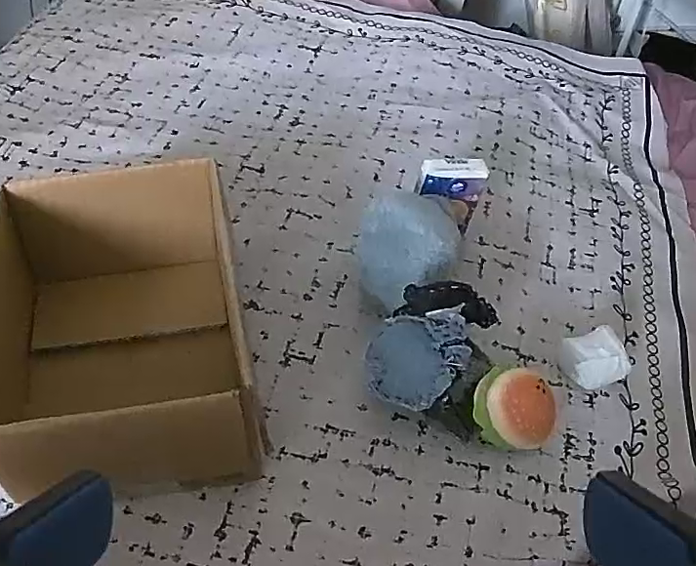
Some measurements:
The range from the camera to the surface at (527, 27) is 123.4 centimetres.
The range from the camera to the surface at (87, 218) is 48.5 centimetres.
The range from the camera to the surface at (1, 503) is 39.4 centimetres.
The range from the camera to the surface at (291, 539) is 39.4 centimetres.
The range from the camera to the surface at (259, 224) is 57.8 centimetres.
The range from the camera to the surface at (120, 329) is 48.8 centimetres.
